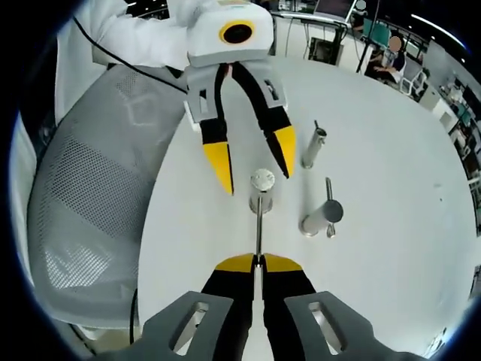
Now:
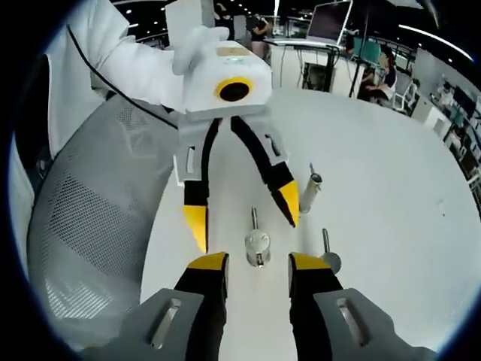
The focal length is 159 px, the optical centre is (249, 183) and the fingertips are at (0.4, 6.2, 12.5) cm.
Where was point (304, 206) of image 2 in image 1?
[307, 161]
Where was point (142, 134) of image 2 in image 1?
[143, 103]
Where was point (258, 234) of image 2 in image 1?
[264, 173]
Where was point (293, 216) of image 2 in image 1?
[287, 164]
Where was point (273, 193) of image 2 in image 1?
[268, 139]
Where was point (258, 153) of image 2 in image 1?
[257, 97]
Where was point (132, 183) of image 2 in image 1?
[134, 148]
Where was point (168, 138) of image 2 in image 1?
[170, 106]
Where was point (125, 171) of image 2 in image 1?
[126, 137]
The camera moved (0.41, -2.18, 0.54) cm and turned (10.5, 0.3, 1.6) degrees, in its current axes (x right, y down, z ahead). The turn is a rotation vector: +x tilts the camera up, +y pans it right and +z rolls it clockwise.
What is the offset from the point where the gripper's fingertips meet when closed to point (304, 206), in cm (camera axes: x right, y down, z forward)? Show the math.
In image 1: (307, 161)
Lens distortion: too large to triangulate
Depth by eye ≈ 18.8 cm
Right of the camera ≈ 6.8 cm
Down from the camera ≈ 2.8 cm
From the fingertips = (right, down, depth) − fingertips = (6.8, 2.8, 18.8) − (0.4, 6.2, 12.5) = (6.4, -3.4, 6.3) cm
Between the fingers? no
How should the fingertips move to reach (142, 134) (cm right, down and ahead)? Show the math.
In image 1: (143, 103)
Lens distortion: too large to triangulate
Depth by eye ≈ 22.4 cm
Right of the camera ≈ -18.9 cm
Down from the camera ≈ -8.6 cm
From the fingertips = (right, down, depth) − fingertips = (-18.9, -8.6, 22.4) − (0.4, 6.2, 12.5) = (-19.3, -14.8, 9.9) cm
Between the fingers? no
